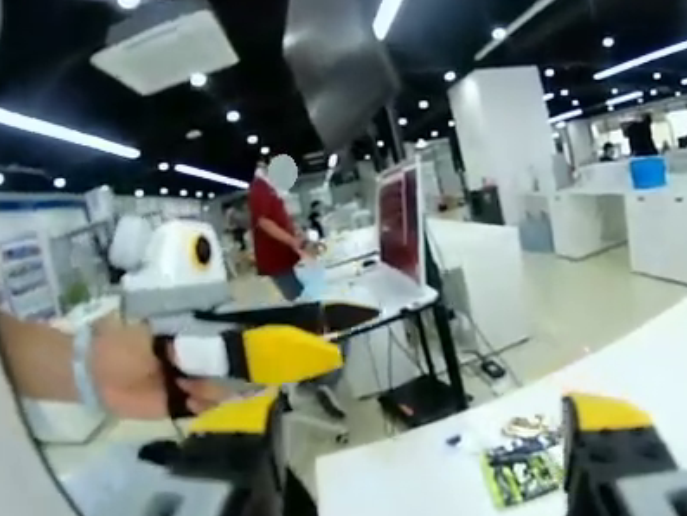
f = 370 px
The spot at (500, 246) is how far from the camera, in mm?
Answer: Somewhere near 1922 millimeters.
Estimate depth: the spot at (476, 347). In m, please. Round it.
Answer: 2.03 meters.
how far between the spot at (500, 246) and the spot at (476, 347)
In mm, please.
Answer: roughly 626 millimeters
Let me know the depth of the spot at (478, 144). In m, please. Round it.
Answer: 4.36 meters or so.
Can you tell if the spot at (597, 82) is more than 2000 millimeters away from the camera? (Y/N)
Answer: Y.
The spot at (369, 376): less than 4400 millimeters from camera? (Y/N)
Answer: Y.
